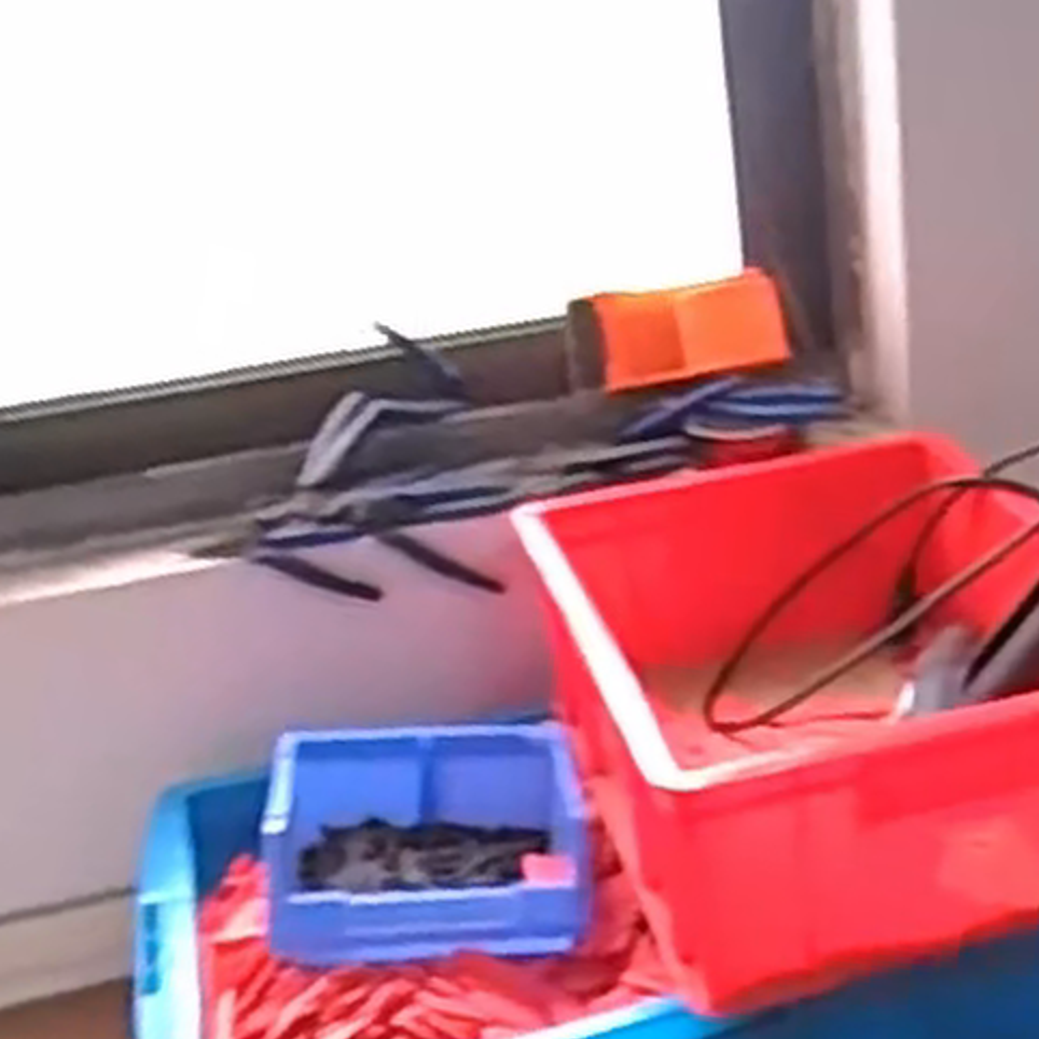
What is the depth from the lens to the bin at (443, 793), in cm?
100.9
